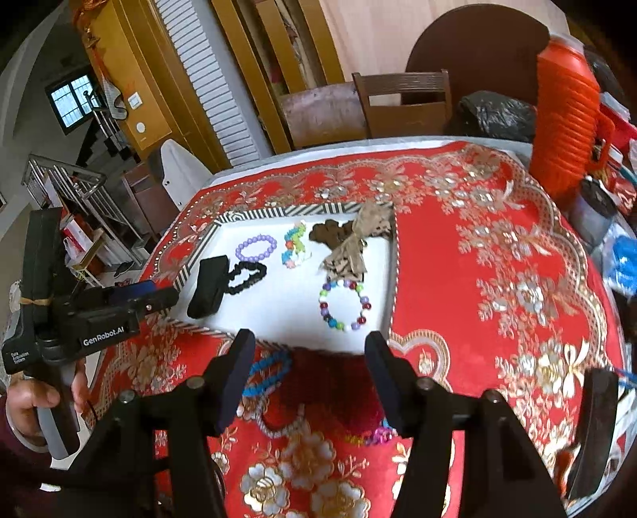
Depth reading at the spot at (147, 394)?
Options: 82.9 centimeters | 27.3 centimeters | 15.7 centimeters | 47.6 centimeters
27.3 centimeters
Check whether the distance from the camera to the spot at (335, 211) is below 20 centimeters.
Options: No | Yes
No
Say the depth of the spot at (470, 272).
Options: 26.2 centimeters | 51.5 centimeters
26.2 centimeters
Depth estimate for the spot at (412, 424), please.
Options: 6.3 centimeters | 9.1 centimeters
6.3 centimeters
What's the spatial distance between the spot at (268, 156) and the spot at (470, 272)?
Options: 263.0 centimeters | 126.5 centimeters
126.5 centimeters
What is the true 3D distance from the spot at (412, 424) to the spot at (494, 187)?
Options: 67.3 centimeters | 96.2 centimeters | 47.1 centimeters
47.1 centimeters
